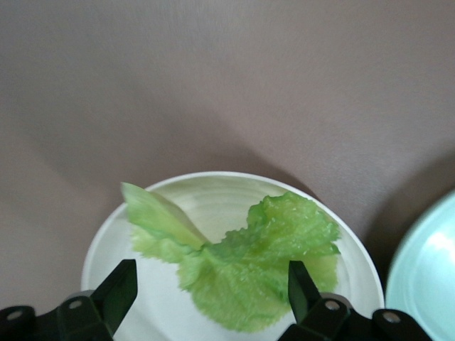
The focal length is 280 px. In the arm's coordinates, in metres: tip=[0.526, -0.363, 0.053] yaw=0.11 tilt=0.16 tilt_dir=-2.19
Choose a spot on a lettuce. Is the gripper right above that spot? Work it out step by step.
Lettuce: pixel (257, 262)
Spot straight below the gripper: (215, 266)
Gap right in the picture: about 0.027 m
Gap up in the picture: about 0.008 m
Picture right, in the arm's axes = (cos(yaw), sin(yaw)) = (cos(0.11), sin(0.11)) = (0.994, 0.110)
Picture up, in the arm's axes = (-sin(yaw), cos(yaw)) = (-0.110, 0.994)
Move = gap right * picture right + gap up * picture up = 0.027 * (0.994, 0.110) + 0.008 * (-0.110, 0.994) = (0.026, 0.011) m
Goal = tip + move = (0.526, -0.363) + (0.026, 0.011) = (0.552, -0.352) m
Length of the move = sqrt(0.026^2 + 0.011^2) = 0.028 m
Lined up (within 0.02 m)? 0.028 >= 0.02, so no
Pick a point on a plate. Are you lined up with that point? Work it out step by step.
Plate: pixel (213, 192)
Spot straight below the gripper: (215, 266)
Gap right in the picture: about -0.004 m
Gap up in the picture: about 0.042 m
Picture right, in the arm's axes = (cos(yaw), sin(yaw)) = (cos(0.11), sin(0.11)) = (0.994, 0.110)
Picture up, in the arm's axes = (-sin(yaw), cos(yaw)) = (-0.110, 0.994)
Move = gap right * picture right + gap up * picture up = -0.004 * (0.994, 0.110) + 0.042 * (-0.110, 0.994) = (-0.009, 0.041) m
Goal = tip + move = (0.526, -0.363) + (-0.009, 0.041) = (0.517, -0.322) m
Length of the move = sqrt((-0.009)^2 + 0.041^2) = 0.042 m
Lined up (within 0.02 m)? 0.042 >= 0.02, so no
